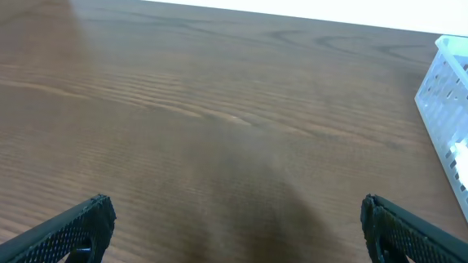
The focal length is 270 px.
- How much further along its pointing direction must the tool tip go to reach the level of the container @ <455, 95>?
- 18.9 cm
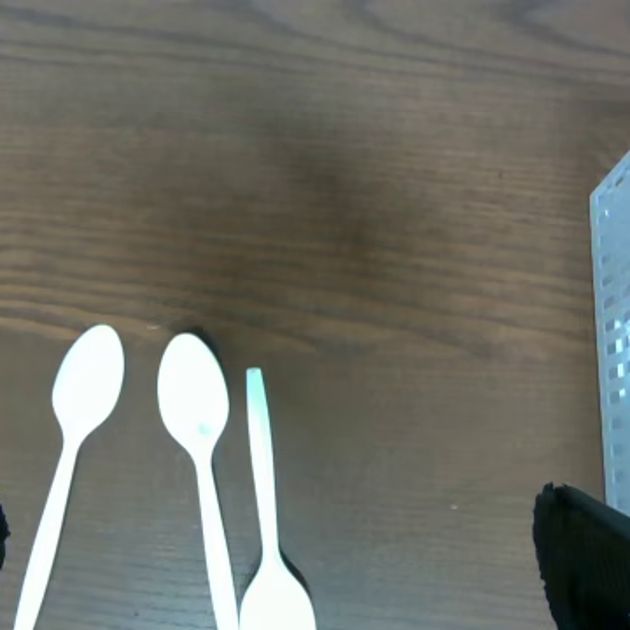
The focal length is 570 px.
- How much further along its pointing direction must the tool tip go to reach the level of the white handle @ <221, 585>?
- 13.1 cm
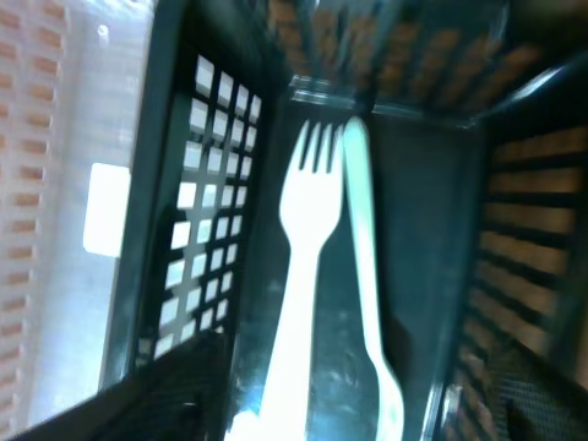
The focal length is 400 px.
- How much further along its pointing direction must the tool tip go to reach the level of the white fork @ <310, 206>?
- 10.2 cm
